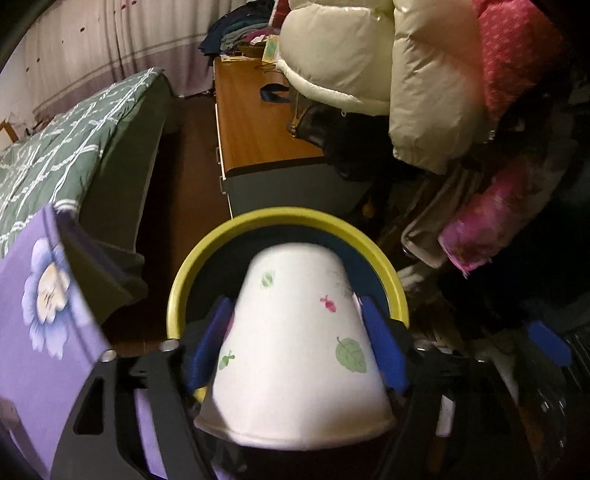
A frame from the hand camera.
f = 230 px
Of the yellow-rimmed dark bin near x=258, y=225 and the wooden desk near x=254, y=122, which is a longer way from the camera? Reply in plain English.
Probably the wooden desk.

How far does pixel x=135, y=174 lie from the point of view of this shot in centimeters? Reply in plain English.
Pixel x=135, y=174 sits about 80.1 centimetres away.

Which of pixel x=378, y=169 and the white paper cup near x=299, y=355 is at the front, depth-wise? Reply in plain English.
The white paper cup near x=299, y=355 is in front.

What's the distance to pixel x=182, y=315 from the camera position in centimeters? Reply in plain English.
About 18.5 centimetres from the camera.

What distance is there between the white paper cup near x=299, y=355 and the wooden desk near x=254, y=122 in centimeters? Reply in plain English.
Roughly 68.2 centimetres.

